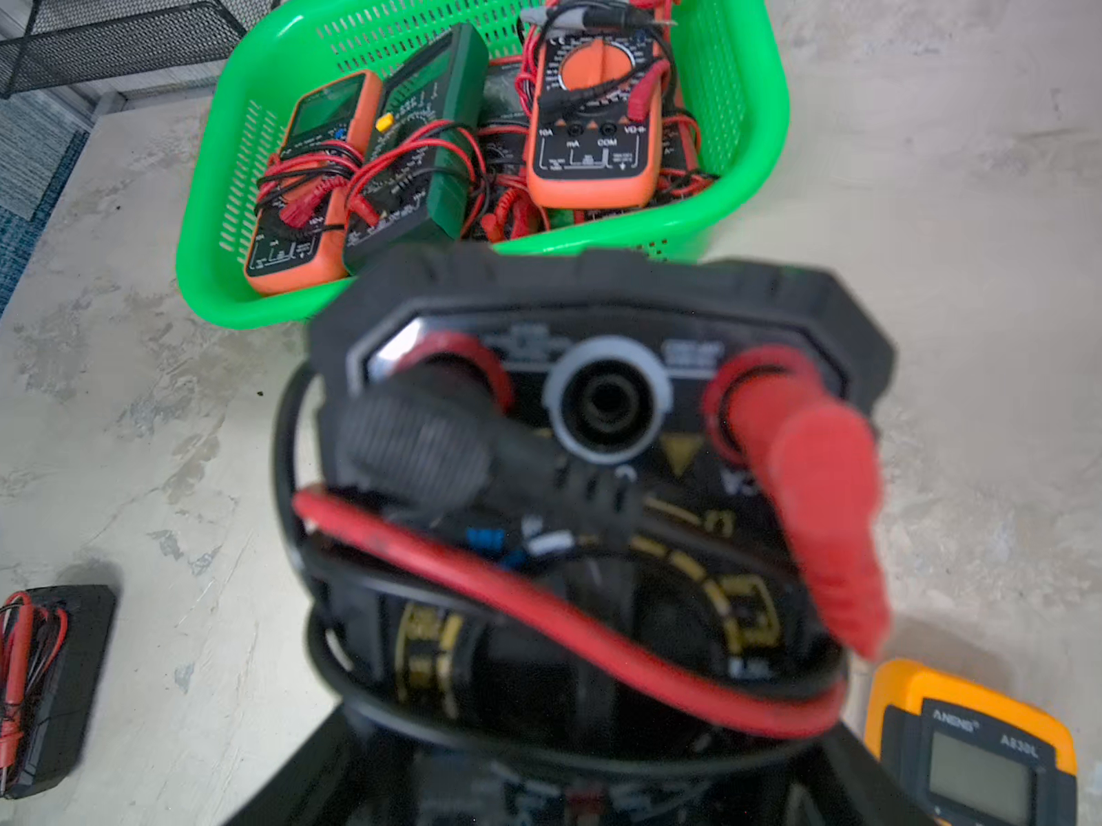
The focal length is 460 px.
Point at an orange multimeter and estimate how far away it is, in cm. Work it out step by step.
Position in the image: (594, 147)
Opposite edges: (532, 109), (661, 124)
Size in pixels = √((661 − 532)² + (124 − 109)²) = 130 px
Real size ≈ 7.7 cm
Distance = focal length × real size / size in pixels = 460 × 7.7 / 130 = 27.2 cm
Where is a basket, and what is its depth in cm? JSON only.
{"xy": [318, 41], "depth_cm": 37.4}
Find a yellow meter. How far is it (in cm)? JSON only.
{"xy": [974, 752], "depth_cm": 19.3}
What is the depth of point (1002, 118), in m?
0.310
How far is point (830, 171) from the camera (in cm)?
32.6
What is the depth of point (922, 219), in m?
0.302
